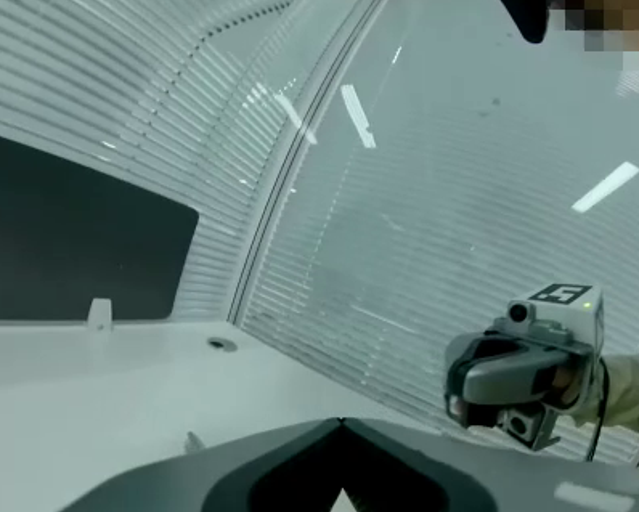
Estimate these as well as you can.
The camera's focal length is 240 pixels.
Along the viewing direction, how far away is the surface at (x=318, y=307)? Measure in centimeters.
60
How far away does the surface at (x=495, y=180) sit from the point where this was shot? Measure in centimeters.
49
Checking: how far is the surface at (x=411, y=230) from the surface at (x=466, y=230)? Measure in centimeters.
12
